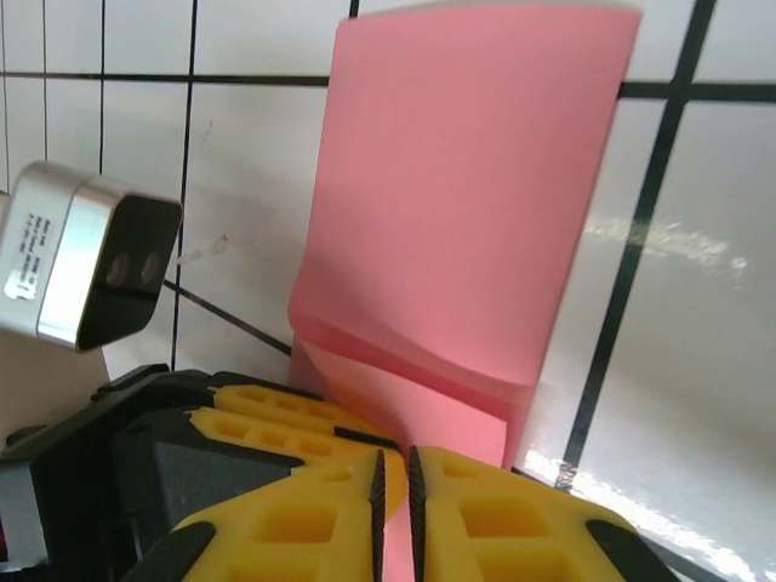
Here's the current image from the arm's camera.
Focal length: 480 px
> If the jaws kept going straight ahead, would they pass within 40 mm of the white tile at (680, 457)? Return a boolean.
false
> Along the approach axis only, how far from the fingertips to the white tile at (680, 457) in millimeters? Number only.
11
